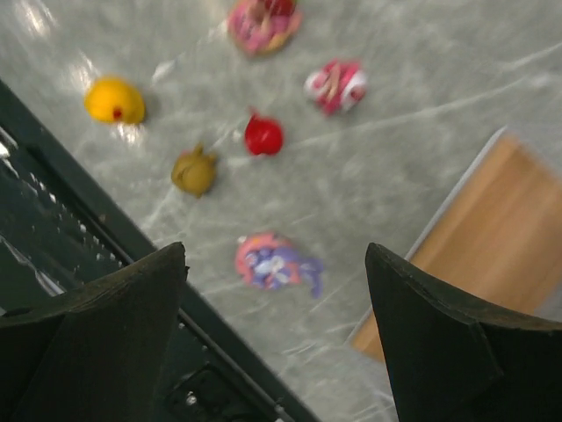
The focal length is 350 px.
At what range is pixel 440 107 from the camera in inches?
14.09

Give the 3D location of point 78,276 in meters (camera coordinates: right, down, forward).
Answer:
(-0.210, 0.068, 0.344)

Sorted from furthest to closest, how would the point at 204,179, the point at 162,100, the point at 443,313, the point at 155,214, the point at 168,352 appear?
the point at 168,352
the point at 155,214
the point at 162,100
the point at 204,179
the point at 443,313

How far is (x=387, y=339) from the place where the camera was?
11.6 cm

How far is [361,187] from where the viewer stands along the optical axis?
36.6cm

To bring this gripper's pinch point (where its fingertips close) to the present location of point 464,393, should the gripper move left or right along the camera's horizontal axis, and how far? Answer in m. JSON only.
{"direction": "right", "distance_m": 0.041}

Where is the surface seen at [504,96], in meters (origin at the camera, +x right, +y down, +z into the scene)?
(0.233, -0.121, 0.366)

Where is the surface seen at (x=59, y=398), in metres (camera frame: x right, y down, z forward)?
(-0.047, 0.039, 0.070)

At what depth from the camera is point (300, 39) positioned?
1.058 feet

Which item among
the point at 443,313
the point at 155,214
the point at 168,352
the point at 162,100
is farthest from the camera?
the point at 168,352

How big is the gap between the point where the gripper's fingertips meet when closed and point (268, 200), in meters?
0.208

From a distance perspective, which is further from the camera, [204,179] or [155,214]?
[155,214]

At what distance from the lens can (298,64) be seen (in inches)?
12.90

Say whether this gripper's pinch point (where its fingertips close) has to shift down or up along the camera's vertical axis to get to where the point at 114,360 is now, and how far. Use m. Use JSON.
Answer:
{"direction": "down", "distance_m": 0.021}

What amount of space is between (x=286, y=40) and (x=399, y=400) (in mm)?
305

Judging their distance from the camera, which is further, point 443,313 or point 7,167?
point 7,167

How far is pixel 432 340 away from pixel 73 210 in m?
0.349

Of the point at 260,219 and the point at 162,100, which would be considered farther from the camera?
the point at 260,219

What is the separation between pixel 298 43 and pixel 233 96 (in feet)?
0.258

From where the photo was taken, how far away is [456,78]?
353 millimetres

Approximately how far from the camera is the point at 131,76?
12.18 inches

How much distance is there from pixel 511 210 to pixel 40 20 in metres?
0.498

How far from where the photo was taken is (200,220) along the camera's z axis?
0.350m

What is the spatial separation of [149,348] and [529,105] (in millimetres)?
435

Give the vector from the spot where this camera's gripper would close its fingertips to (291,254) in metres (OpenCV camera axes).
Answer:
(0.010, 0.026, 0.189)

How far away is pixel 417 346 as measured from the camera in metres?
0.089

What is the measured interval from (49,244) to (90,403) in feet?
1.031
